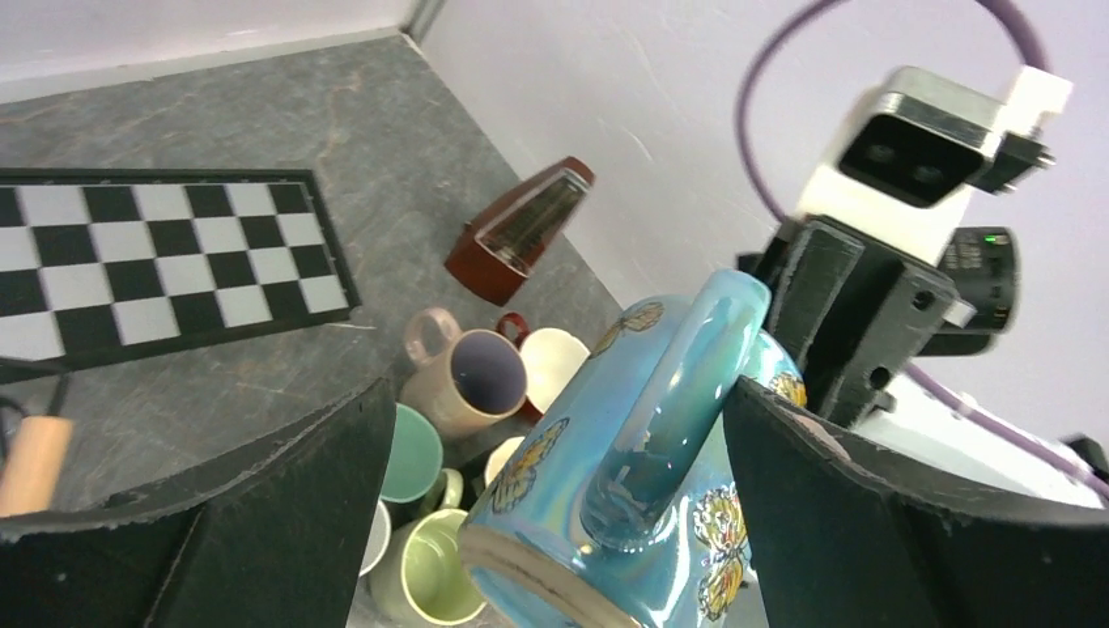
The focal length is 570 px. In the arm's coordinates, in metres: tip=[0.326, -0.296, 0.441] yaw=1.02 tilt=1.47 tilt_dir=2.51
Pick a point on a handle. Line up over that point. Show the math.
Handle: pixel (674, 393)
Where the gripper would land: (252, 575)
Offset right in the picture ≈ 0.014 m
Offset up in the picture ≈ -0.009 m (measured parallel to the ground, though from here the point appears above the landing spot)
Picture right, in the arm's axes = (cos(yaw), sin(yaw)) = (cos(1.02), sin(1.02)) = (0.523, 0.852)
Picture up, in the arm's axes = (-sin(yaw), cos(yaw)) = (-0.852, 0.523)
Move = offset right × picture right + offset up × picture up = 0.014 × (0.523, 0.852) + (-0.009) × (-0.852, 0.523) = (0.015, 0.007) m
Target = tip + move = (0.326, -0.296) + (0.015, 0.007) = (0.341, -0.289) m
Length of the move = √(0.015² + 0.007²) = 0.017 m
Lined up before moving (within 0.02 m)? 0.017 < 0.02, so yes
